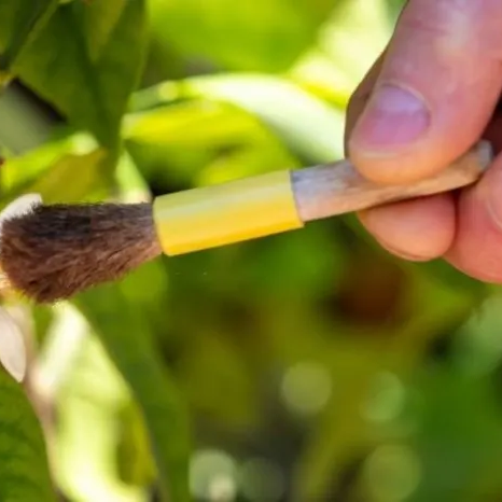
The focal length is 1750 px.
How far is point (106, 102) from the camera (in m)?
0.40
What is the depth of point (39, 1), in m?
0.37
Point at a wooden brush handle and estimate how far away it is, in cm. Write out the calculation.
Pixel: (365, 193)
Edges: (296, 197), (490, 161)
Span in the image = √((490 - 296)² + (197 - 161)²) = 197 px
Actual span ≈ 3.7 cm
Distance = focal length · actual span / span in the image = 1750 · 3.7 / 197 = 32.9 cm
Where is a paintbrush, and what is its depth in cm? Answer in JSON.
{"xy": [193, 223], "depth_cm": 32.5}
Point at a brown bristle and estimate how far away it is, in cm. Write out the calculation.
Pixel: (74, 247)
Edges: (1, 262), (154, 229)
Span in the image = √((154 - 1)² + (262 - 229)²) = 157 px
Actual span ≈ 2.9 cm
Distance = focal length · actual span / span in the image = 1750 · 2.9 / 157 = 32.3 cm
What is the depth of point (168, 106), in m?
0.47
